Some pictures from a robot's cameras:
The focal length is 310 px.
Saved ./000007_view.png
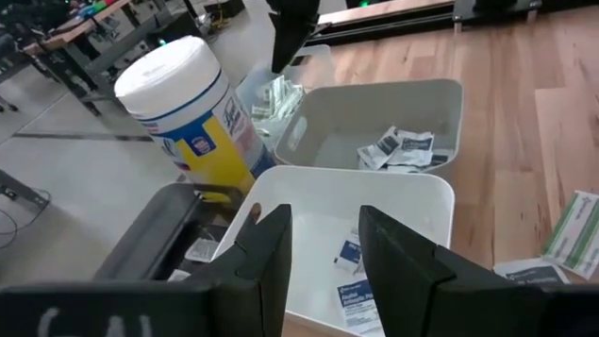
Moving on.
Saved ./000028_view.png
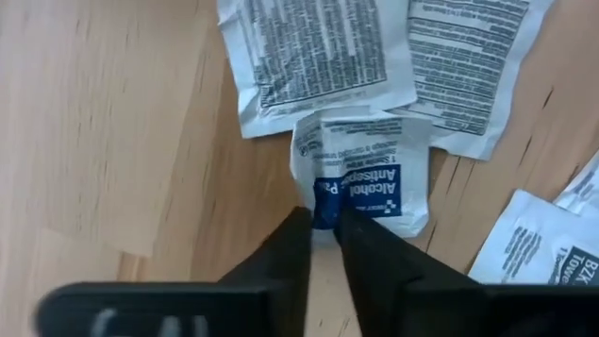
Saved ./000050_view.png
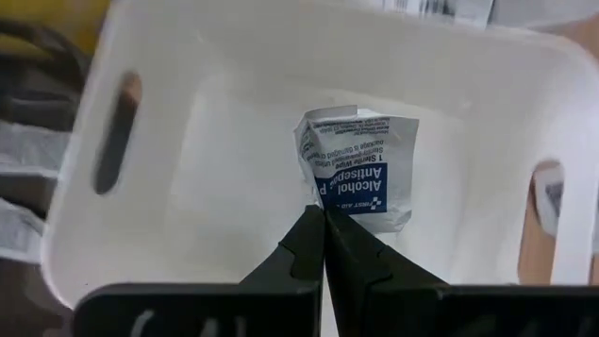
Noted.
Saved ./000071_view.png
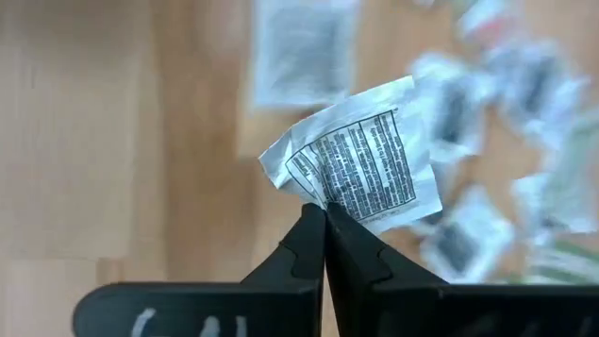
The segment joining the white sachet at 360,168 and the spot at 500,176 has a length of 0.119 m.
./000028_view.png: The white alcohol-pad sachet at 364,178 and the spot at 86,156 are 0.075 m apart.
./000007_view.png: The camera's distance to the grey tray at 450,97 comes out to 0.340 m.
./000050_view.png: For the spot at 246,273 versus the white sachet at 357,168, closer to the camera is the white sachet at 357,168.
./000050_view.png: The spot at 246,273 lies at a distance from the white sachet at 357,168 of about 0.109 m.
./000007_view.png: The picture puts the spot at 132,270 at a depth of 0.370 m.
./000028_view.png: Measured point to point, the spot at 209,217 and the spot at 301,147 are 0.031 m apart.
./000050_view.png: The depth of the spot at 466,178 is 0.179 m.
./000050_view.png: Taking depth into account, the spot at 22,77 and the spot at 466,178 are 0.276 m apart.
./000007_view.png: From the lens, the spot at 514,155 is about 0.336 m away.
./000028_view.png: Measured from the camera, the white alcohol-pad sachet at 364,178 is 0.087 m away.
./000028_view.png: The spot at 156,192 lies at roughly 0.082 m from the camera.
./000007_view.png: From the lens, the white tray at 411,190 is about 0.276 m away.
